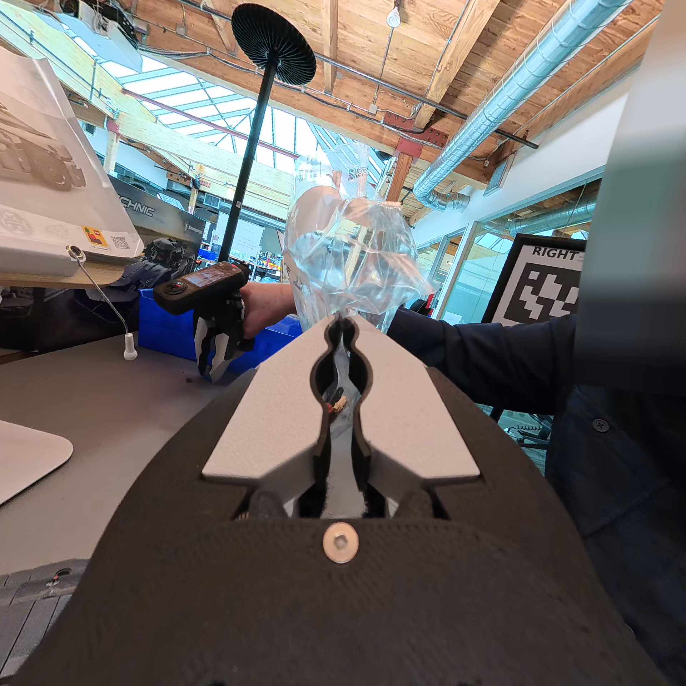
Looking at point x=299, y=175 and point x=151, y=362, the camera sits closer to point x=299, y=175.
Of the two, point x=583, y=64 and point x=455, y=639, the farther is point x=583, y=64.
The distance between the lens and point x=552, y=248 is 70.2 cm.
